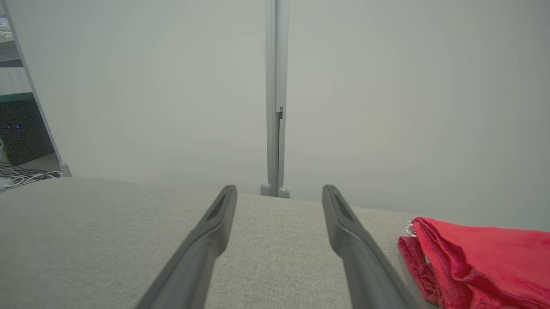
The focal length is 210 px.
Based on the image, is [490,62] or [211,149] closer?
[490,62]

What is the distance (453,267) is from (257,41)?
643 mm

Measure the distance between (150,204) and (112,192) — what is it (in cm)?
11.6

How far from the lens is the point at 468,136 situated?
1.794 ft

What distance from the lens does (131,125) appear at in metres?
0.791

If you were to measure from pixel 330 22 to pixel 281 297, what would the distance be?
0.606 metres

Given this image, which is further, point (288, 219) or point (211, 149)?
point (211, 149)

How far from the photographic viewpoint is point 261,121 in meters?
0.681

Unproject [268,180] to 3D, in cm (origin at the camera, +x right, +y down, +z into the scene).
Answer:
(-2.4, 3.4, 76.5)

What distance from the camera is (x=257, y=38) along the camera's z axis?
1.924 ft

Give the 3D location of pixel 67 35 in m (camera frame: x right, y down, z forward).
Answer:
(-0.729, -0.477, 0.697)

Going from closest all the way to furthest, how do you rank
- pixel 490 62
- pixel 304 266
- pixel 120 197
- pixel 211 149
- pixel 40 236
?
1. pixel 304 266
2. pixel 40 236
3. pixel 120 197
4. pixel 490 62
5. pixel 211 149

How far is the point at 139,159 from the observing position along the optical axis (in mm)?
846

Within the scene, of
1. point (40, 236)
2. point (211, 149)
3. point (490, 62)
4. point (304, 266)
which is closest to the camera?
point (304, 266)

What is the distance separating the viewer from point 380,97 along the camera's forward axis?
562mm

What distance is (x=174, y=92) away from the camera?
702 mm

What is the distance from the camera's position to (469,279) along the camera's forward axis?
160mm

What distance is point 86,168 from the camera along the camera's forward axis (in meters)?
0.935

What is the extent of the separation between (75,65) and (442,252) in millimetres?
1138

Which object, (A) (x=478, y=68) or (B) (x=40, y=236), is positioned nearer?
(B) (x=40, y=236)

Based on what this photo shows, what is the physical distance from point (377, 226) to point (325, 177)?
36.0cm

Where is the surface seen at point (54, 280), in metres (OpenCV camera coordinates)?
(-0.248, 0.123, 0.224)

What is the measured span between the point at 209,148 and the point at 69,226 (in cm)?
48.5
